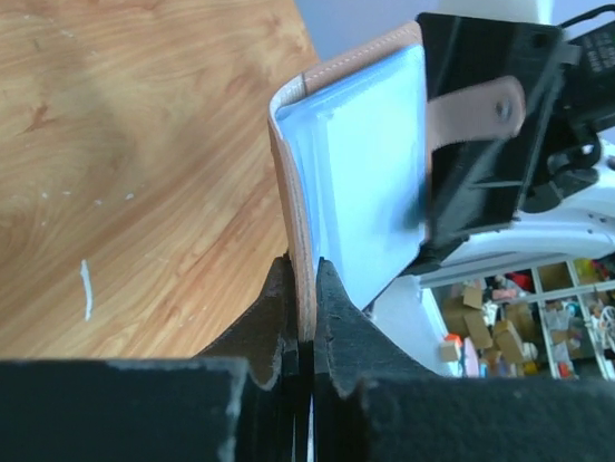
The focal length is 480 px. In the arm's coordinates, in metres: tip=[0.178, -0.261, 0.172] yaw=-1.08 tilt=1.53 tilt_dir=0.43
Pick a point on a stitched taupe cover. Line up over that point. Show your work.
Stitched taupe cover: pixel (475, 114)
Spot straight below the gripper: (2, 354)
Gap right in the image ≈ 0.060 m
Gap up in the image ≈ 0.094 m
Image right, in the arm's axes = (cos(yaw), sin(yaw)) = (cos(-1.08), sin(-1.08)) = (0.471, -0.882)
Image up, in the arm's axes = (-sin(yaw), cos(yaw)) = (0.882, 0.471)
Move = gap right × image right + gap up × image up = 0.060 × (0.471, -0.882) + 0.094 × (0.882, 0.471) = (0.111, -0.009) m
New position = tip + move = (0.178, -0.261) + (0.111, -0.009) = (0.289, -0.270) m
Length of the move = √(0.111² + (-0.009)²) = 0.111 m
Lined up already (within 0.02 m)? 0.111 ≥ 0.02, so no
